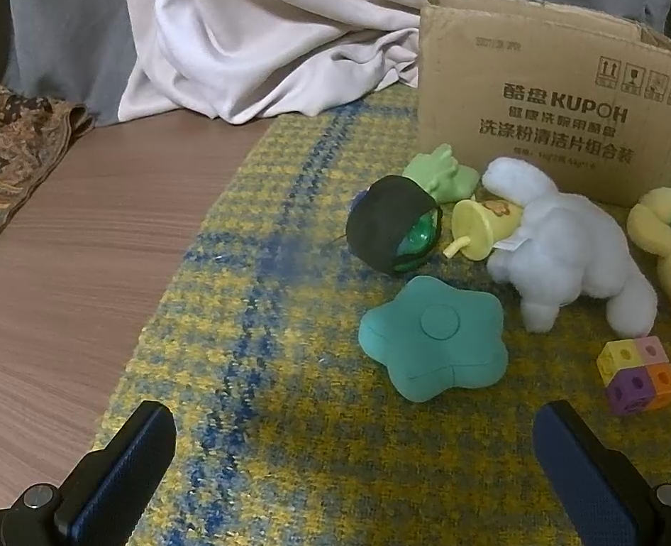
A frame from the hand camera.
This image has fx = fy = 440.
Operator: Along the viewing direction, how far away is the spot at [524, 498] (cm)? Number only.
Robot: 17.4
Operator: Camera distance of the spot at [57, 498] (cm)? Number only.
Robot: 6.3
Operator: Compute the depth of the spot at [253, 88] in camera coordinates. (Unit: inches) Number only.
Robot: 18.3
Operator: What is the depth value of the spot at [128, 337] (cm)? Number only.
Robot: 27.2
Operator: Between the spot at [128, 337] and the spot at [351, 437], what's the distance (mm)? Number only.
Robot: 166
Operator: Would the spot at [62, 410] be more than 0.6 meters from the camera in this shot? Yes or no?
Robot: no
